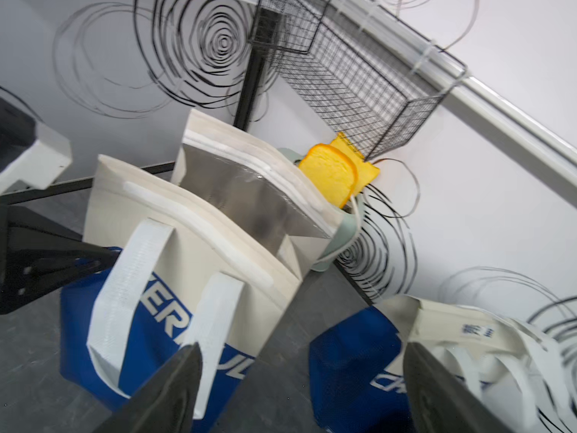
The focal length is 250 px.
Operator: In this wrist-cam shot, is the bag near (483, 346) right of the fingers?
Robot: Yes.
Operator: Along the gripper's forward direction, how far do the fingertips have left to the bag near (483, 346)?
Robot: Roughly 14.1 centimeters.
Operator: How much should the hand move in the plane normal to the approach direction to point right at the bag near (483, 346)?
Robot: 21.2 centimeters right / 18.1 centimeters down.
